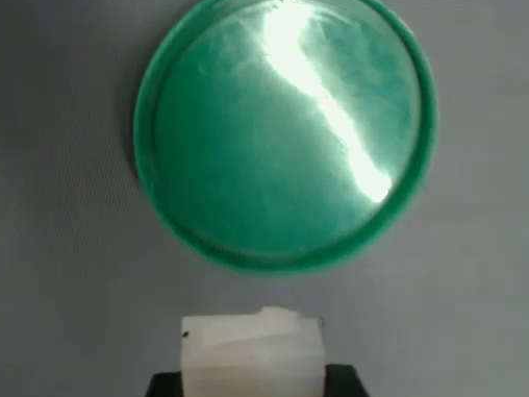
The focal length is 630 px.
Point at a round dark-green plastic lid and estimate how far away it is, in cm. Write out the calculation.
Pixel: (285, 117)
Edges: (134, 133), (435, 133)
Apparent span = 435 − 134 = 301 px
Real span ≈ 9.0 cm
Depth = focal length × real span / apparent span = 630 × 9.0 / 301 = 18.8 cm
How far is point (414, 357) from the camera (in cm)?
22.4
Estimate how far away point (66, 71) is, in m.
0.182
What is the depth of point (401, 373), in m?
0.226
